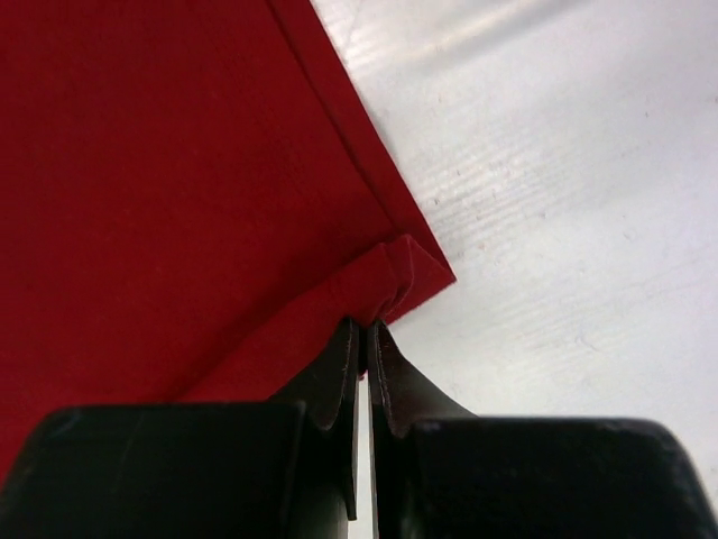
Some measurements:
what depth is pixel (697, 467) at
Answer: 23.5 centimetres.
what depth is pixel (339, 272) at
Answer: 17.6 centimetres.
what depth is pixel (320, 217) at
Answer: 17.8 centimetres.
